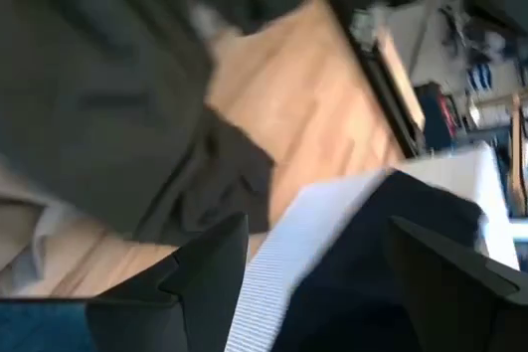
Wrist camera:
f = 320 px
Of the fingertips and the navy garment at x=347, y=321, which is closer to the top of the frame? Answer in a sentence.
The fingertips are nearer the top of the frame than the navy garment at x=347, y=321.
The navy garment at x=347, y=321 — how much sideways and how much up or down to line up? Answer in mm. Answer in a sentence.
The move is 34 mm to the right and 110 mm down.
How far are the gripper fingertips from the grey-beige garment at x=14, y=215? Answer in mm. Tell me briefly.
About 199 mm straight-line.
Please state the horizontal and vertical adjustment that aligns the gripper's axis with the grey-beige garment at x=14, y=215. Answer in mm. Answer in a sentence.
In the gripper's own frame, pointing the fingers straight at the grey-beige garment at x=14, y=215 calls for a shift of 178 mm to the left and 35 mm down.
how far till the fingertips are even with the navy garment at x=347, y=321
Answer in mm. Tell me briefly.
74 mm forward.
